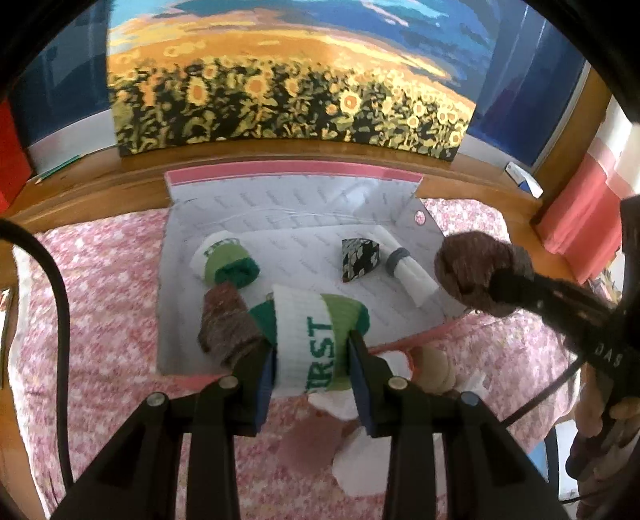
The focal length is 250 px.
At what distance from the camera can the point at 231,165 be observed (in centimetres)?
19.0

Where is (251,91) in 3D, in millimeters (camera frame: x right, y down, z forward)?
(-61, -191, 199)

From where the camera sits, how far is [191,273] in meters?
0.221

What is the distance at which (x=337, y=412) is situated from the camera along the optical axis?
0.449 feet

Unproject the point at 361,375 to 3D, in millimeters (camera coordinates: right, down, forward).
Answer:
(20, 39, 85)

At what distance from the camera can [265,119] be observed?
0.231 metres

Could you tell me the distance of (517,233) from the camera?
1.593 feet

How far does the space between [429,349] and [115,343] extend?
0.284 meters

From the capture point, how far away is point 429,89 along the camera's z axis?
0.229m

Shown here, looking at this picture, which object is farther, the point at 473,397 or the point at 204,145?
the point at 204,145

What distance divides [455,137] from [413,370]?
35.8 centimetres

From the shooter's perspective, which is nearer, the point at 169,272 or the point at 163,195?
the point at 169,272

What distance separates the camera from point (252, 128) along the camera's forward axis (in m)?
0.235

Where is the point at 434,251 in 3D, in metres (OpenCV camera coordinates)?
(0.147, -0.026, 0.261)

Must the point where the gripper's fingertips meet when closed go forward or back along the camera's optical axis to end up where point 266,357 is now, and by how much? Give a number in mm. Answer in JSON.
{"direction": "back", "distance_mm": 36}

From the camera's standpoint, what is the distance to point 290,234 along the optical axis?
273 mm

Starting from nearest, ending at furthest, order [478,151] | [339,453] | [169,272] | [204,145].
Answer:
[339,453] → [169,272] → [204,145] → [478,151]

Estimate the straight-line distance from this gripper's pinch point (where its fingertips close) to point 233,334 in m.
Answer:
0.050

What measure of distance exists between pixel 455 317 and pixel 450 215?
228 millimetres

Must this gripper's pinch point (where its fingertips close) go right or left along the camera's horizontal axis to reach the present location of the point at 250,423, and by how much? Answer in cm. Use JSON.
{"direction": "left", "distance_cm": 1.8}

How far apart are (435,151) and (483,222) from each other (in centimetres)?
15.5

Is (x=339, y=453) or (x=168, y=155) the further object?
(x=168, y=155)

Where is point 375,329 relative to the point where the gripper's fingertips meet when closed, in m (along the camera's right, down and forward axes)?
(0.063, 0.019, 0.091)

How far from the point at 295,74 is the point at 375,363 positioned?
0.271 m

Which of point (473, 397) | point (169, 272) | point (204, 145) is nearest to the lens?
point (473, 397)

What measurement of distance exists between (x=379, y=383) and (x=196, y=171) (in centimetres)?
20.7

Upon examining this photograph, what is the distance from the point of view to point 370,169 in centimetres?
22.9
